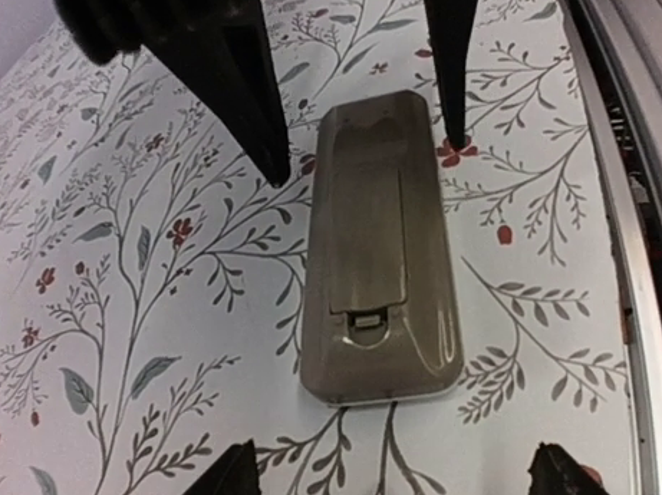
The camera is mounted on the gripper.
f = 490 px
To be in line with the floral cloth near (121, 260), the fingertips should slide 13 cm left.
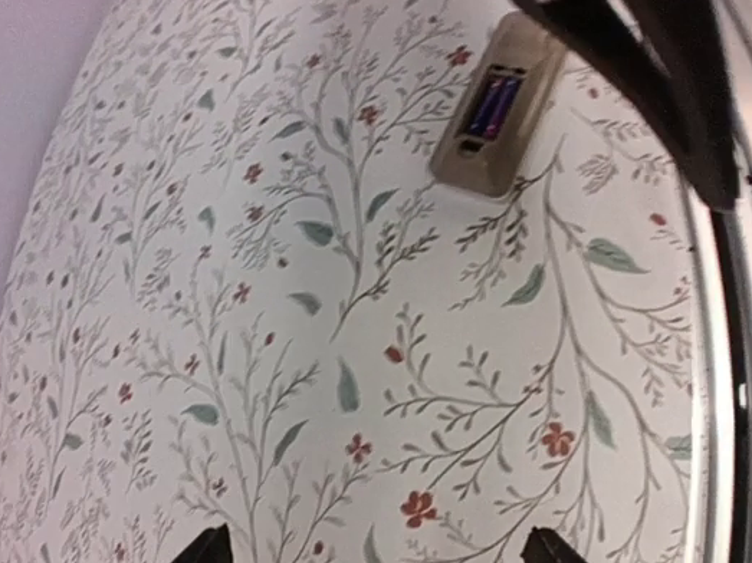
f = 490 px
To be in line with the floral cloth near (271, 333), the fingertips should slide 7 cm left.
